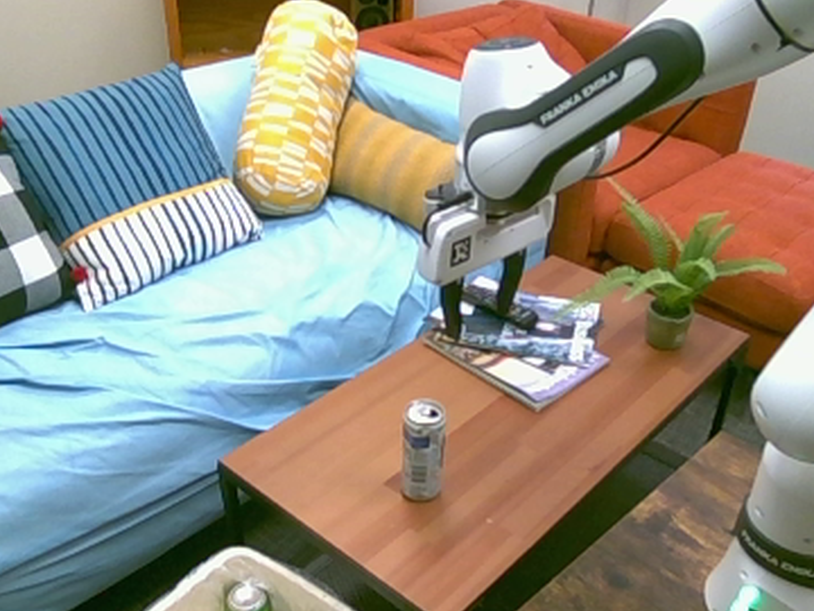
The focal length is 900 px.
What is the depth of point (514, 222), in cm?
105.2
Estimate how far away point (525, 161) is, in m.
0.818
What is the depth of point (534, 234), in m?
1.085
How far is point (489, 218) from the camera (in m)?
1.005
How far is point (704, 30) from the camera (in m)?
0.708
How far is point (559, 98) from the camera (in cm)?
78.0
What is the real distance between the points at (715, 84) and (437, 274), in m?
0.364
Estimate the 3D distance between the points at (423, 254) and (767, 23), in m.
0.422
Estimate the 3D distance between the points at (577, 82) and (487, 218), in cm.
25.7
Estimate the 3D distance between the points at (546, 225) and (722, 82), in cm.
37.5
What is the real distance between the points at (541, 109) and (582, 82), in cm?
4.5
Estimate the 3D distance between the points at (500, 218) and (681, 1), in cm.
33.5
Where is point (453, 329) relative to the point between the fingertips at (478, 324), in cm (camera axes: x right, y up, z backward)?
-3.4, -0.7, 3.8
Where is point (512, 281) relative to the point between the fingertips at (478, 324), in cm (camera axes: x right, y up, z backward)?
4.1, 5.3, 1.3
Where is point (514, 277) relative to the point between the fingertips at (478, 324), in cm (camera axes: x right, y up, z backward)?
4.3, 5.8, 1.5
